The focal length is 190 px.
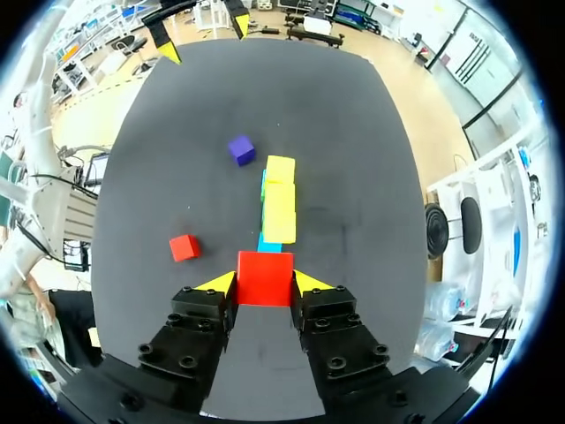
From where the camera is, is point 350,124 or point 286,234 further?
point 350,124

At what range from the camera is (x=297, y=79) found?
13.89 inches

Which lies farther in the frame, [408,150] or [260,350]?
[408,150]

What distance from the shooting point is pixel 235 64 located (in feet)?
1.17

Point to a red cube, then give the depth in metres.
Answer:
(264, 276), 0.100 metres

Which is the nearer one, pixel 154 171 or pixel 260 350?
pixel 260 350

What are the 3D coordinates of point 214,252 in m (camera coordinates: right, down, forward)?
(-0.080, 0.067, 0.256)

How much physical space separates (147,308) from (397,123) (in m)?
0.65

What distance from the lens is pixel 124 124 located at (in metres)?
0.30

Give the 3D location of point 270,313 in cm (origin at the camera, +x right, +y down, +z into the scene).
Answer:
(0.0, 15.5, 23.9)

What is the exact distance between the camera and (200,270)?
0.812ft

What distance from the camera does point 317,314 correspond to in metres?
0.07

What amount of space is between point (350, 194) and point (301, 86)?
26.0cm

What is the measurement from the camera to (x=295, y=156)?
30.1cm

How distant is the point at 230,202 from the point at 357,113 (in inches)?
12.69

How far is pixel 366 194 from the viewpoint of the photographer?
0.964ft

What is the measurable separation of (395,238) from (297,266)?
18.7cm

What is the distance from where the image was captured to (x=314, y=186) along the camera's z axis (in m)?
0.29
